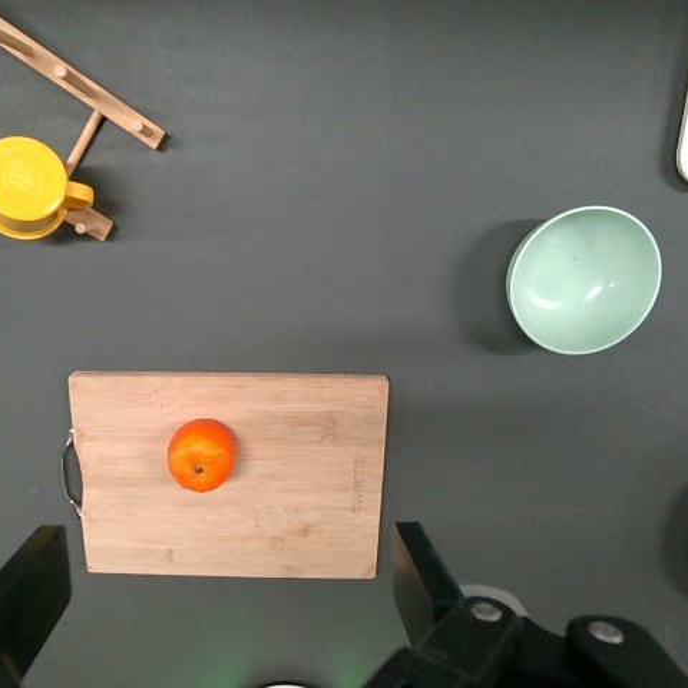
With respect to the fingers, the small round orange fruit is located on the left.
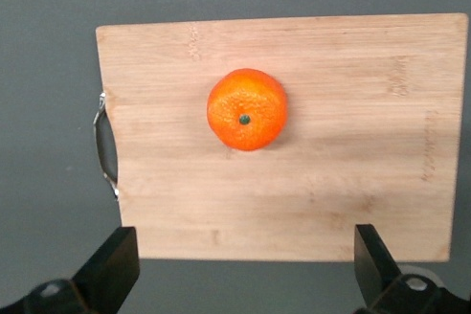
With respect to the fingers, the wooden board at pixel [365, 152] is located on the right.
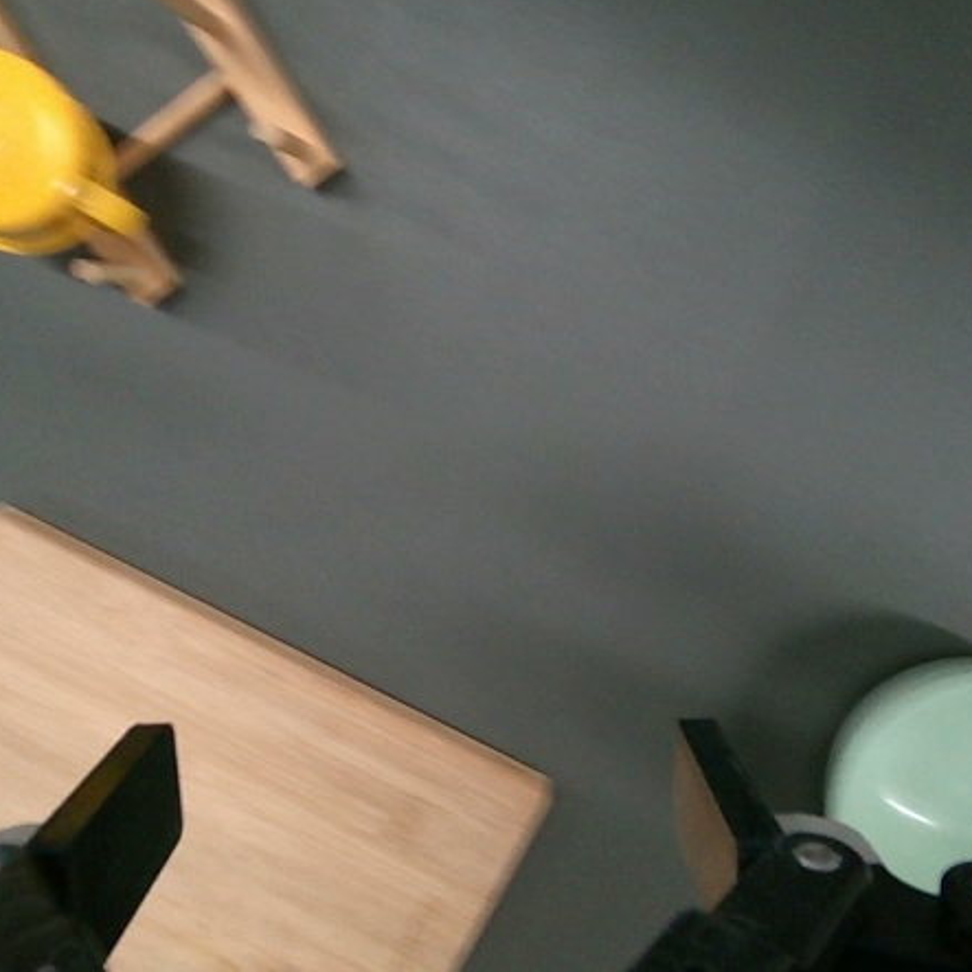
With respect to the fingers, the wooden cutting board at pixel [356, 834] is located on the left.
